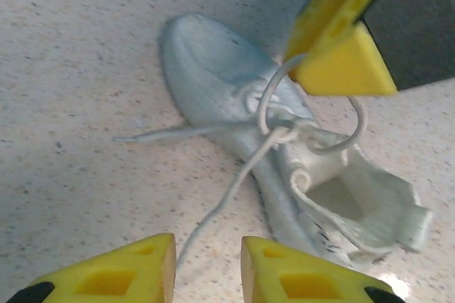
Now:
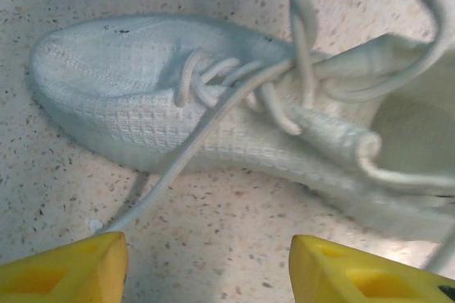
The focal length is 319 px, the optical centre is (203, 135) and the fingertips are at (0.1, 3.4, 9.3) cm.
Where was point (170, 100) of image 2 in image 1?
[231, 90]
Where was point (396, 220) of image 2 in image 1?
[291, 239]
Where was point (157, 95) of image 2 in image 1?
[226, 83]
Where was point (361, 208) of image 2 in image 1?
[278, 219]
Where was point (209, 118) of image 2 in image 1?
[242, 116]
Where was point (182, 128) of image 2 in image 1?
[225, 108]
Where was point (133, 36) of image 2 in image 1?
[237, 48]
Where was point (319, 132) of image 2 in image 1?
[285, 154]
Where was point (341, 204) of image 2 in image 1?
[270, 212]
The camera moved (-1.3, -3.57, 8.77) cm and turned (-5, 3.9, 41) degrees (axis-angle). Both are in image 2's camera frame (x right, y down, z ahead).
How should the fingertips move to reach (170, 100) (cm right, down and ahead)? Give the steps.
Same point in image 1: (231, 90)
Lens distortion: small
Without the rotation = (231, 90) rotated by (5, -3.9, -41) degrees = (165, 63)
Parallax in y = 63 - 100 = -37 px
Pixels from centre = 63 - 135 = -72 px
Depth = (focal length * move down - pixels from centre * move ahead) / parallax = (319 * (-3.57) - (-72) * 8.77) / (-37) = (-1138.83 - (-631.44)) / (-37) = -507.39 / (-37) = 13.7 cm
Right of the camera = (x - centre x) * depth / focal length = (170 - 203) * 13.7 / 319 = -1.4 cm
Down from the camera = (y - centre y) * depth / focal length = (100 - 135) * 13.7 / 319 = -1.5 cm
Offset = (right, down, depth) - fingertips = (-1.4, -1.5, 13.7) - (0.1, 3.4, 9.3) = (-1.5, -4.9, 4.4) cm
Would closing now pinch that exact spot? no
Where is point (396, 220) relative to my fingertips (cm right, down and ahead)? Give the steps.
Same point in image 1: (291, 239)
Lens distortion: small
Without the rotation = (291, 239) rotated by (5, -3.9, -41) degrees = (304, 137)
Parallax in x = 304 - 396 = -92 px
Pixels from centre = 304 - 203 = 101 px
Depth = (focal length * move right - pixels from centre * move ahead) / parallax = (319 * (-1.3) - 101 * 8.77) / (-92) = (-414.7 - 885.77) / (-92) = -1300.47 / (-92) = 14.1 cm
Right of the camera = (x - centre x) * depth / focal length = (396 - 203) * 14.1 / 319 = 8.5 cm
Down from the camera = (y - centre y) * depth / focal length = (220 - 135) * 14.1 / 319 = 3.8 cm
Offset = (right, down, depth) - fingertips = (8.5, 3.8, 14.1) - (0.1, 3.4, 9.3) = (8.4, 0.4, 4.8) cm
Would closing now pinch that exact spot? no
